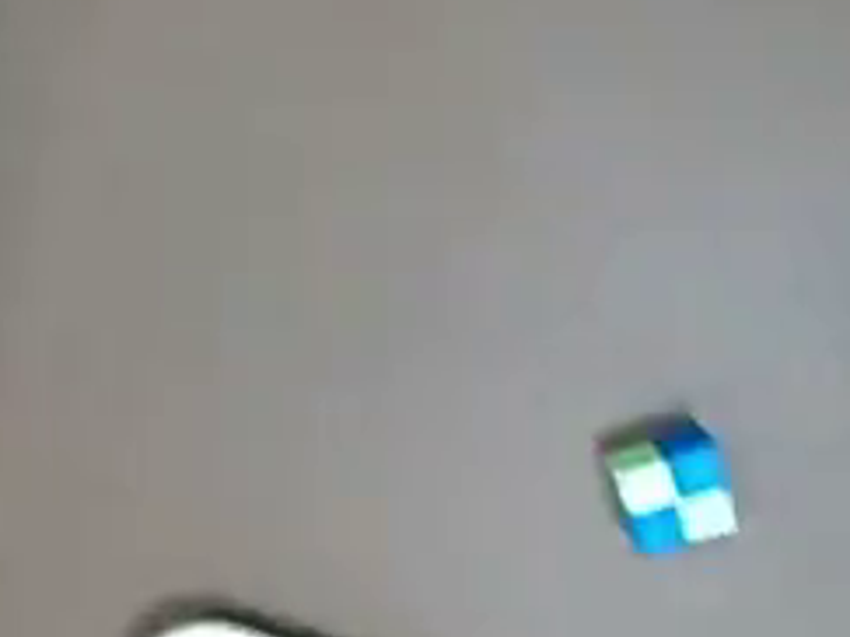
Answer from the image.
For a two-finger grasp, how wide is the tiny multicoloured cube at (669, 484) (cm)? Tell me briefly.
Side to side, the width of the tiny multicoloured cube at (669, 484) is about 4.8 centimetres.
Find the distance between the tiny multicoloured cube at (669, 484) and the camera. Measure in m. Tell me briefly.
In camera coordinates, the tiny multicoloured cube at (669, 484) has a depth of 0.539 metres.
